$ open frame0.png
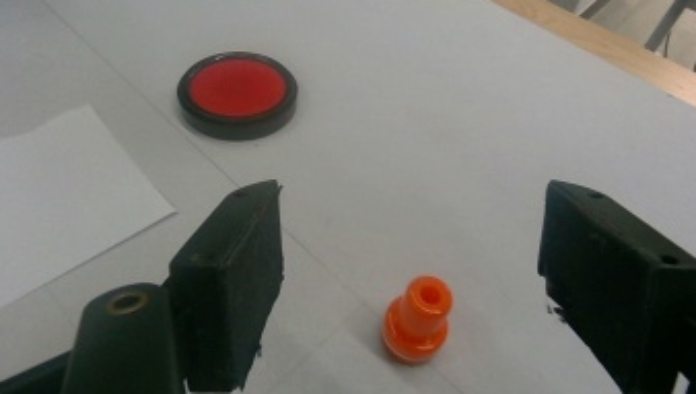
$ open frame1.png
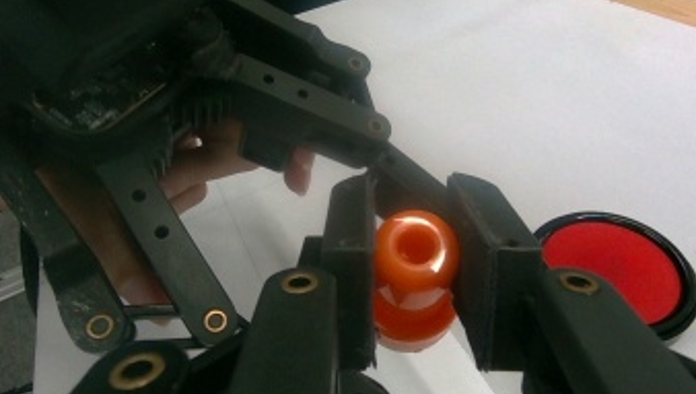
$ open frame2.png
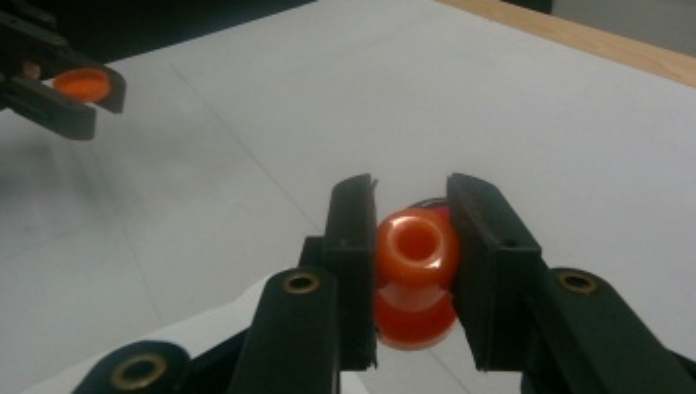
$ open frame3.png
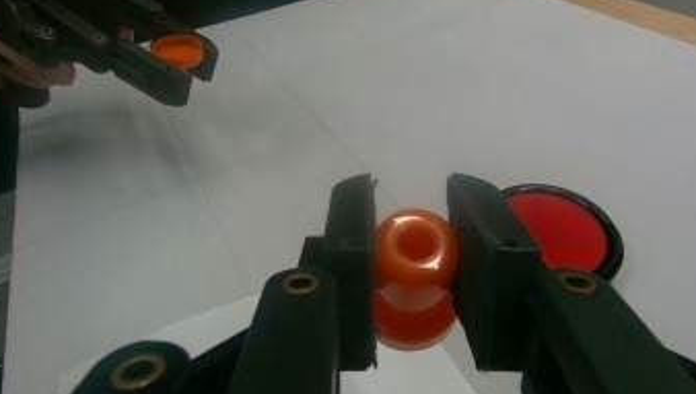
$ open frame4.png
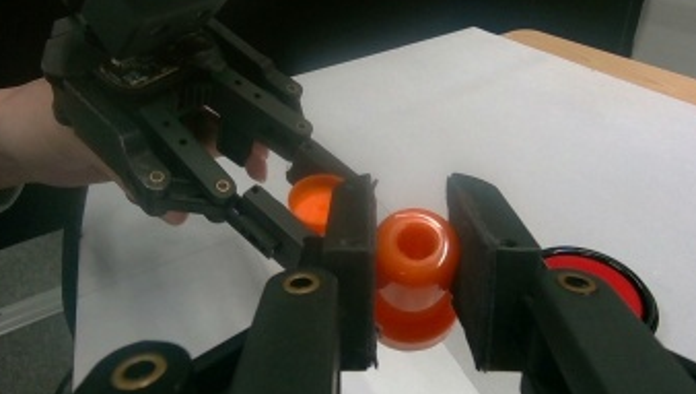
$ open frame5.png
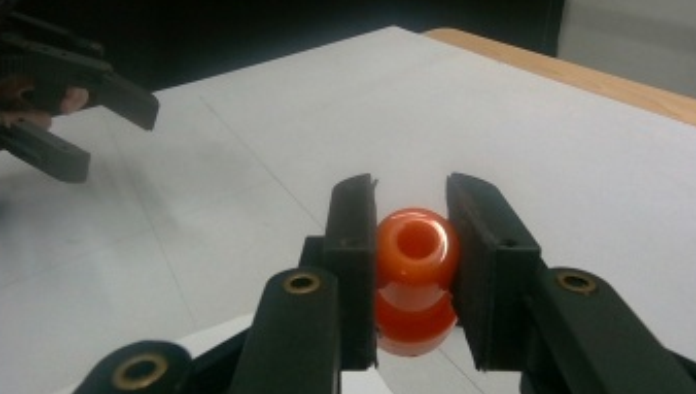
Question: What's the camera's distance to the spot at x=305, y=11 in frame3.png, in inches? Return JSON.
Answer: {"result_in": 18.7}

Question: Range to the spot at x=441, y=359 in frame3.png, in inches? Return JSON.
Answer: {"result_in": 7.3}

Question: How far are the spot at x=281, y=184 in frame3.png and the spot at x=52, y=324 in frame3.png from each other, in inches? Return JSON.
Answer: {"result_in": 5.3}

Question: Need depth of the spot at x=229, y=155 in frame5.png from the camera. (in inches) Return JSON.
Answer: {"result_in": 14.9}

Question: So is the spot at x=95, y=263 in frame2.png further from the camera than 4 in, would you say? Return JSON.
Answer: {"result": true}

